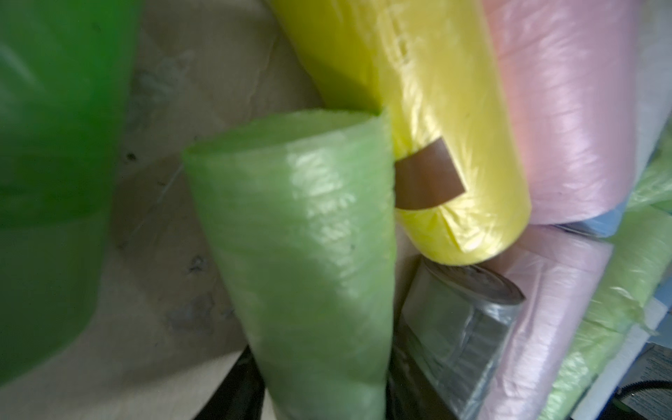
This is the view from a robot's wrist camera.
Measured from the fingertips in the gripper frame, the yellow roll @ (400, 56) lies 0.02 m right, 0.09 m up and 0.00 m back.
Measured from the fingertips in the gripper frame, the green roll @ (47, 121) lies 0.04 m left, 0.08 m up and 0.03 m back.
